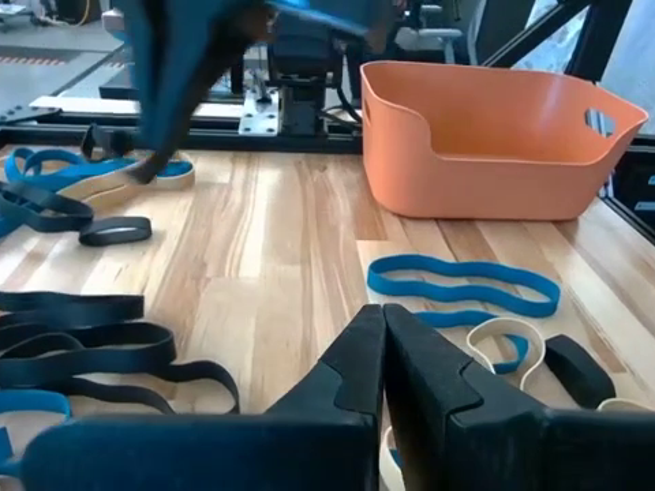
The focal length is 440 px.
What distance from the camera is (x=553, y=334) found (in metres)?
0.329

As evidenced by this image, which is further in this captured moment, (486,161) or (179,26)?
(486,161)

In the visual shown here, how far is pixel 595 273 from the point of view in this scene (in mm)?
398

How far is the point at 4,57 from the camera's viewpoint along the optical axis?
4.044 meters

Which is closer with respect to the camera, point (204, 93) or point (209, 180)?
point (204, 93)

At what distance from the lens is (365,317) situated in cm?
9.6

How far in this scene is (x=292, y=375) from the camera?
289mm

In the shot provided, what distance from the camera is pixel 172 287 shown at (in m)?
0.356

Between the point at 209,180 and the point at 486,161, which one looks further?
the point at 209,180

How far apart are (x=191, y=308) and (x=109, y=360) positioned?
79mm

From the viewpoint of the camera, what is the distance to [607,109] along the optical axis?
1.530ft

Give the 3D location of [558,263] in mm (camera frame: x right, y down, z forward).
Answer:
(219, 17, 407)

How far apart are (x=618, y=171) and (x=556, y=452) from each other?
2.356ft

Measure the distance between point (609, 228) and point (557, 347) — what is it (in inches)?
9.67

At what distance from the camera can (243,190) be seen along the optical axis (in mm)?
496

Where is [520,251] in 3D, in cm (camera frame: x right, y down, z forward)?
(18.8, 0.6, 42.2)

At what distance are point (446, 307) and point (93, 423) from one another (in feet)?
1.101

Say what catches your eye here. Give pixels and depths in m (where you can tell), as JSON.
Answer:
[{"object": "blue band", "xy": [464, 285]}, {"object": "orange basket", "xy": [493, 137], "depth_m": 0.572}]
